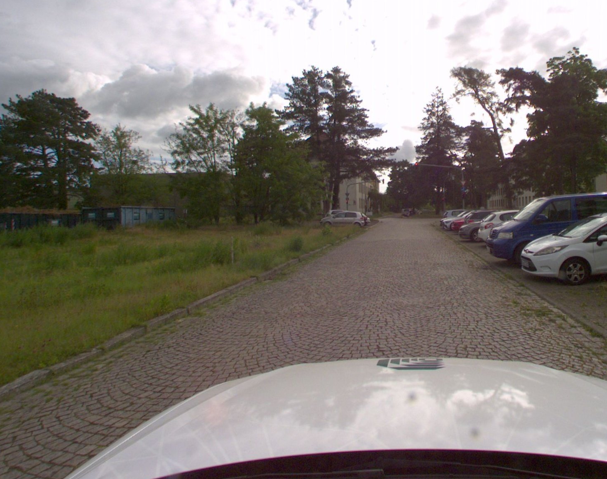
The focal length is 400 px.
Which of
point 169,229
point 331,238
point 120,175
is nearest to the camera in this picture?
point 331,238

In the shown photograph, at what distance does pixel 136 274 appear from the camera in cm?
1040

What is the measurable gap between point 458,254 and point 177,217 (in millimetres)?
25353

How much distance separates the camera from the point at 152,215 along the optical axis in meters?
32.7

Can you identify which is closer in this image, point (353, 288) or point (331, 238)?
point (353, 288)

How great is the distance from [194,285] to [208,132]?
26650 millimetres

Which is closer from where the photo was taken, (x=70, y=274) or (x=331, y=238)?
(x=70, y=274)

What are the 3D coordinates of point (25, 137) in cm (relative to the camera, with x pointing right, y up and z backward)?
(-3505, 1368, -6307)

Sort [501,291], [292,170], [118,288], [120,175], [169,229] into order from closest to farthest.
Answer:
[501,291]
[118,288]
[169,229]
[292,170]
[120,175]

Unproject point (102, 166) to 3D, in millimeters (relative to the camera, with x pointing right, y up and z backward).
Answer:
(-27217, 10531, -65790)

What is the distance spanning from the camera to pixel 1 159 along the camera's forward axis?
60151 millimetres

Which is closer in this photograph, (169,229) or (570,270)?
(570,270)

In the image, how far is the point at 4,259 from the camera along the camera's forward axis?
574 inches

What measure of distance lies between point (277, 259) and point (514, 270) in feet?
22.6

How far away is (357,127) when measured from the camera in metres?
55.7

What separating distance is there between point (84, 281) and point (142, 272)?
110cm

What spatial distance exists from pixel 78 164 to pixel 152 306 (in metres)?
69.6

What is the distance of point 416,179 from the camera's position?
7430 centimetres

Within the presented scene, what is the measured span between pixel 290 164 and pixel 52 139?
43474mm

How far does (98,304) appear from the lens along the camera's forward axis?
25.7ft

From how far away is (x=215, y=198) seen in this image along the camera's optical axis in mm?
33150

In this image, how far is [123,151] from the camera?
63.4 meters

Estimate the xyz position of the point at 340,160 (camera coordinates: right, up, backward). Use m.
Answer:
(5.51, 10.97, -56.59)
